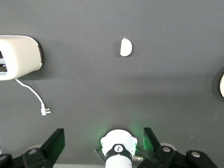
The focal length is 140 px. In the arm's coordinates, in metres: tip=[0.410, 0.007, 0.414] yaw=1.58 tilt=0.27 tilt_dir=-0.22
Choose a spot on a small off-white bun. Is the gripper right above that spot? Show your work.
Small off-white bun: at (125, 47)
Going straight down, the gripper lands at: (116, 65)
Error right in the picture ≈ 0.035 m
Error up in the picture ≈ 0.073 m
Picture right, in the arm's axes = (cos(yaw), sin(yaw)) = (cos(1.58), sin(1.58)) = (-0.009, 1.000)
Picture up, in the arm's axes = (-sin(yaw), cos(yaw)) = (-1.000, -0.009)
Move = error right × picture right + error up × picture up = 0.035 × (-0.009, 1.000) + 0.073 × (-1.000, -0.009) = (-0.073, 0.034) m
Target = tip + move = (0.410, 0.007) + (-0.073, 0.034) = (0.337, 0.041) m
Length of the move = √((-0.073)² + 0.034²) = 0.081 m
Lined up (within 0.02 m)? 0.081 ≥ 0.02, so no
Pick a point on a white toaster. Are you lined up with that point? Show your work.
White toaster: at (19, 56)
Going straight down, the gripper lands at: (116, 65)
Error right in the picture ≈ -0.302 m
Error up in the picture ≈ 0.062 m
Picture right, in the arm's axes = (cos(yaw), sin(yaw)) = (cos(1.58), sin(1.58)) = (-0.009, 1.000)
Picture up, in the arm's axes = (-sin(yaw), cos(yaw)) = (-1.000, -0.009)
Move = error right × picture right + error up × picture up = -0.302 × (-0.009, 1.000) + 0.062 × (-1.000, -0.009) = (-0.059, -0.303) m
Target = tip + move = (0.410, 0.007) + (-0.059, -0.303) = (0.351, -0.296) m
Length of the move = √((-0.059)² + (-0.303)²) = 0.309 m
Lined up (within 0.02 m)? 0.309 ≥ 0.02, so no
